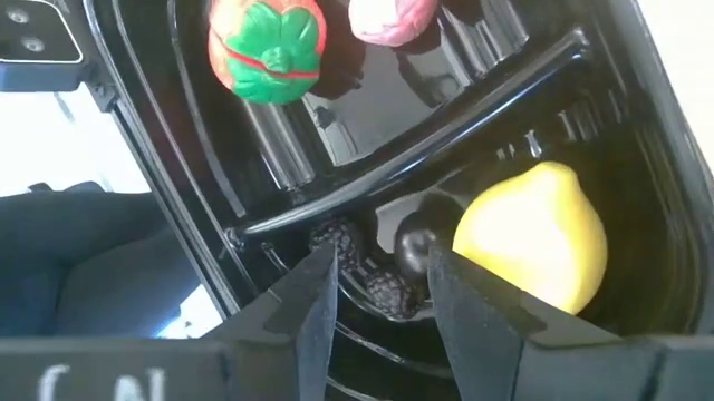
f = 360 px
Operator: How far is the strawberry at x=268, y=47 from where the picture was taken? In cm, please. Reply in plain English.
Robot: The camera sees the strawberry at x=268, y=47 at a depth of 12.3 cm.
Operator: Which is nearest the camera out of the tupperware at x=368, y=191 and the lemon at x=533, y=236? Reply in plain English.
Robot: From the camera's viewpoint, the closer of the tupperware at x=368, y=191 and the lemon at x=533, y=236 is the lemon.
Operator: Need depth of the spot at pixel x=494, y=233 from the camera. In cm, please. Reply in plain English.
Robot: The camera sees the spot at pixel x=494, y=233 at a depth of 10.6 cm.
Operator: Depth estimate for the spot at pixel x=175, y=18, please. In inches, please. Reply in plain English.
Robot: The depth of the spot at pixel x=175, y=18 is 6.3 in.
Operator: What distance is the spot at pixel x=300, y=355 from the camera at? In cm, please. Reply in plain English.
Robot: The spot at pixel x=300, y=355 lies at roughly 6.1 cm from the camera.
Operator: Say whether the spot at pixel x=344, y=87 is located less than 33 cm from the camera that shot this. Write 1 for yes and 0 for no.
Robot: 1
